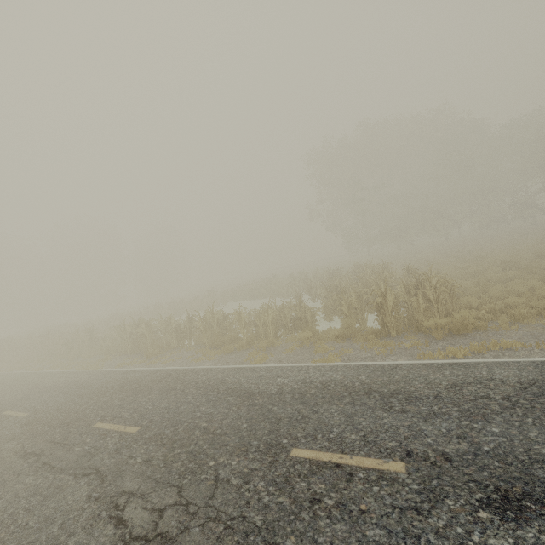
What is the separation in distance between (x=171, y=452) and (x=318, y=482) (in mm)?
3084

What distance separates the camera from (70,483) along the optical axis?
205 inches

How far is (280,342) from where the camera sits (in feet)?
37.2

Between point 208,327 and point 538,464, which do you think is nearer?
point 538,464

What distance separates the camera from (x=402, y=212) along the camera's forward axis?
34531 mm

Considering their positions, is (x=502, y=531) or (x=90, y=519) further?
(x=90, y=519)

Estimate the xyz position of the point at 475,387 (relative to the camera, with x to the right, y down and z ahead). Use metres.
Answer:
(3.92, 2.23, 5.26)

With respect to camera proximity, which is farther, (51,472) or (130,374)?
(130,374)

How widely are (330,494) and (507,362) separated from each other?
5.02 m

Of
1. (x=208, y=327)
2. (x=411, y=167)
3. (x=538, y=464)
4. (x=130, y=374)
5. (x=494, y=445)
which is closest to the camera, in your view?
(x=538, y=464)

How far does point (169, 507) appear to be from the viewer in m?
4.09

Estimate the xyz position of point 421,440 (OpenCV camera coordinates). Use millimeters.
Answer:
(2307, 2611, 4230)

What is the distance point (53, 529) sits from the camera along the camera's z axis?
4.25 meters

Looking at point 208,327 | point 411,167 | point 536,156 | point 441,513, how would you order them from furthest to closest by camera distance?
point 411,167 > point 536,156 > point 208,327 > point 441,513

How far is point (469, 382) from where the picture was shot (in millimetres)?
5473

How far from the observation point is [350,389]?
621 centimetres

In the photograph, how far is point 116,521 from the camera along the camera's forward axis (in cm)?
409

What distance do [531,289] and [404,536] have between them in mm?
11272

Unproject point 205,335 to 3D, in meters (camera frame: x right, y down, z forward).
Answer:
(-3.28, 3.07, 13.38)

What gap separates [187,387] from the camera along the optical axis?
8438mm

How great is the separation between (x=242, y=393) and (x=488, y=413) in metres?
5.20

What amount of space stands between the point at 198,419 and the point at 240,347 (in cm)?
538
